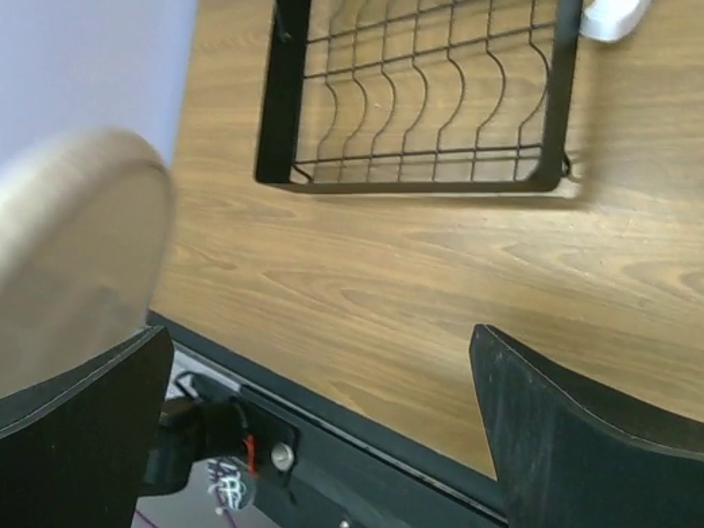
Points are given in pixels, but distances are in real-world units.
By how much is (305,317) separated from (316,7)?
329 millimetres

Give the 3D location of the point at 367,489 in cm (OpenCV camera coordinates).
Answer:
(1.5, 21.8, 50.7)

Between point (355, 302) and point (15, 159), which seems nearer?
point (355, 302)

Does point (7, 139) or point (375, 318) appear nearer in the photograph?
point (375, 318)

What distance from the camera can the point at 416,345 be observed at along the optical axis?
48.1 cm

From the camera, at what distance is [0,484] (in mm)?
74

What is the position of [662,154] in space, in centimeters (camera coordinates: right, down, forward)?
(21.2, -7.5, 36.5)

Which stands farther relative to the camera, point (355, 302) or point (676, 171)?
point (355, 302)

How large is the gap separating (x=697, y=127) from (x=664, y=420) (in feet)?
1.138

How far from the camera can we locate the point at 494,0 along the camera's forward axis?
0.430m

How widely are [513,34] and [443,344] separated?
25.9cm

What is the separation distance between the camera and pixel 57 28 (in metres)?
0.653

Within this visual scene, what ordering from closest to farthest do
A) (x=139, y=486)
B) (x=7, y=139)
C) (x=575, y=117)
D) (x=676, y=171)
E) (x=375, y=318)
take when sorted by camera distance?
(x=139, y=486) < (x=676, y=171) < (x=575, y=117) < (x=375, y=318) < (x=7, y=139)

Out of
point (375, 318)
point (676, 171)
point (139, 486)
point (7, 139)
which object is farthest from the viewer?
point (7, 139)

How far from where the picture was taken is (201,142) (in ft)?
2.343

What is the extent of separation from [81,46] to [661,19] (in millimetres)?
656

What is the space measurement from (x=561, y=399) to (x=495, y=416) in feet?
0.130

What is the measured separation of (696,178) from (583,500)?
1.126 ft

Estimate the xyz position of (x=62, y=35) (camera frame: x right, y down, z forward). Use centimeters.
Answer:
(-36.7, -29.0, 65.8)

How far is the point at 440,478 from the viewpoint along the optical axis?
0.461 m

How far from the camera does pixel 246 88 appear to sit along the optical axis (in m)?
0.659

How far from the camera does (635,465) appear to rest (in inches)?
2.62

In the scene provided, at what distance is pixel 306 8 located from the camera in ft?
1.809
